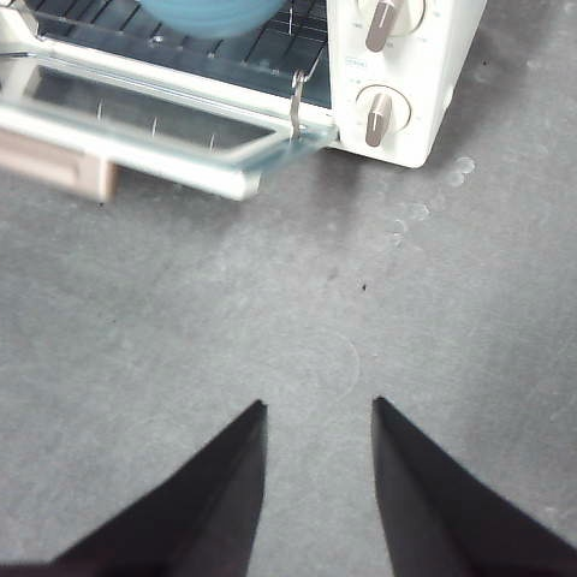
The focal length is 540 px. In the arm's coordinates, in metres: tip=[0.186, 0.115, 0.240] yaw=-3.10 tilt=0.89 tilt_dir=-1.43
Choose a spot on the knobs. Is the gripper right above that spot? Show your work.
Knobs: at (381, 114)
Going straight down, the gripper lands at: (361, 527)
Offset right in the picture: about 0.023 m
Offset up in the picture: about 0.223 m
Picture right, in the arm's axes = (cos(yaw), sin(yaw)) = (cos(-3.10), sin(-3.10)) = (-0.999, -0.042)
Picture up, in the arm's axes = (-sin(yaw), cos(yaw)) = (0.042, -0.999)
Move = offset right * picture right + offset up * picture up = 0.023 * (-0.999, -0.042) + 0.223 * (0.042, -0.999) = (-0.014, -0.224) m
New position = tip + move = (0.186, 0.115) + (-0.014, -0.224) = (0.172, -0.109) m
Length of the move = sqrt((-0.014)^2 + (-0.224)^2) = 0.224 m
Lined up (within 0.02 m)? 0.224 >= 0.02, so no
